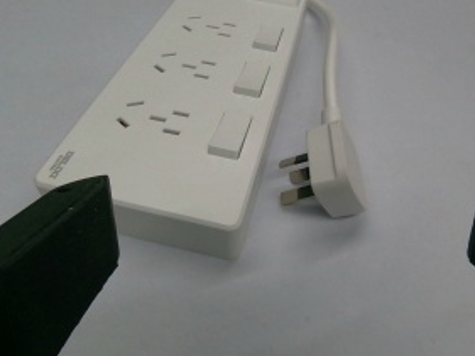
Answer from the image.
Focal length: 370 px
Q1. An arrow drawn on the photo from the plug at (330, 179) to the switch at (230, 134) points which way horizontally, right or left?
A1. left

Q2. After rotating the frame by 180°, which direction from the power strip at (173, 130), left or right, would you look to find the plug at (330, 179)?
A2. left

